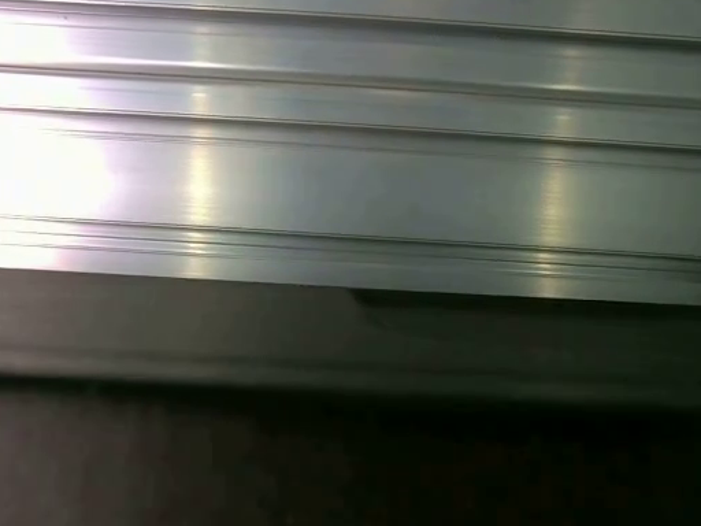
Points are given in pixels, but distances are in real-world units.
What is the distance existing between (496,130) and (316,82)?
0.070 m

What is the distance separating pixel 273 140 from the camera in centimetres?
20.7

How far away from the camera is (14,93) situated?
0.201 m

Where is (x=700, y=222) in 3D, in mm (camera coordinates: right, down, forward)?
(139, -16, 214)

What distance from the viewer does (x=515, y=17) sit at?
19.7 centimetres

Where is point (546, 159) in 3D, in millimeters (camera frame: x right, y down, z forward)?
(77, -40, 211)

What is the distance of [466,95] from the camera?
0.664 ft

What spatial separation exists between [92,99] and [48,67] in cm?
2.0

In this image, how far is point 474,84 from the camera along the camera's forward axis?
200 mm

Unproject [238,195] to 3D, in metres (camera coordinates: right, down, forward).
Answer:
(-0.044, -0.027, 0.211)

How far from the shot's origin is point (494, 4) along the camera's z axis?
7.74 inches

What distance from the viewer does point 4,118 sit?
0.203 meters

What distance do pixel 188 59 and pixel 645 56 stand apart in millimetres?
170

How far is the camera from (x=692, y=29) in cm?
19.7

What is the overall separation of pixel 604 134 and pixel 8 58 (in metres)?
0.227

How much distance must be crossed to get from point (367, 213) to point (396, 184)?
16mm

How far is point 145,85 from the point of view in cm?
20.2

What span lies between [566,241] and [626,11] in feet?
0.287
